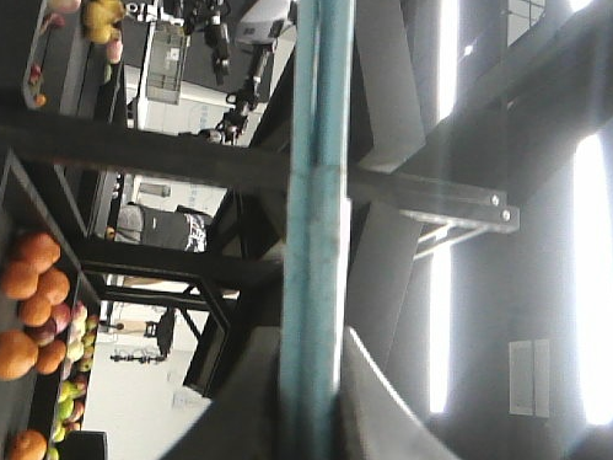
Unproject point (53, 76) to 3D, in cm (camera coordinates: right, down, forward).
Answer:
(-53.2, -32.2, 126.9)

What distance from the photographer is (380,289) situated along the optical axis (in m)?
1.043

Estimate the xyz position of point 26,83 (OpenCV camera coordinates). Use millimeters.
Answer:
(-384, -202, 829)

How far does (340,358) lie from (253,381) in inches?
0.62

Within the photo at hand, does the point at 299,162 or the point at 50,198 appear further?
the point at 50,198

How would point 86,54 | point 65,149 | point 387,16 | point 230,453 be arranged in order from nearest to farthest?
point 230,453 < point 65,149 < point 387,16 < point 86,54

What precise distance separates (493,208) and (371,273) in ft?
0.865

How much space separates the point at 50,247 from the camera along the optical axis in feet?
4.121

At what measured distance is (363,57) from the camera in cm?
103.2

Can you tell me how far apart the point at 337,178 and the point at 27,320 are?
4.251 feet

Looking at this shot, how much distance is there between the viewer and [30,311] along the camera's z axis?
1253mm

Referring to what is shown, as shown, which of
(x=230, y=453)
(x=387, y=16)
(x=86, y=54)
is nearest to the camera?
(x=230, y=453)

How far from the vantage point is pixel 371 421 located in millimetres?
85

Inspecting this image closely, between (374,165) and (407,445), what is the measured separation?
1.035m

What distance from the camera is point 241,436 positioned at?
0.081 metres

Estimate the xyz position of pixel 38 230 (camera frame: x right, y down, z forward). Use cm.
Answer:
(-55.4, 0.1, 125.6)

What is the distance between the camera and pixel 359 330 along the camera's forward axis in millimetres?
1181

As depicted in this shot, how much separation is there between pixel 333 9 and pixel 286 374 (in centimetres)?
5.5

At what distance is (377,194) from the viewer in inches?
41.28

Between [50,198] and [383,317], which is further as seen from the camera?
[50,198]

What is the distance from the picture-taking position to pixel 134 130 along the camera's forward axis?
3.110 ft

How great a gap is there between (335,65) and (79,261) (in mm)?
1523

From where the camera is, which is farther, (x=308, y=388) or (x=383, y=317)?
(x=383, y=317)
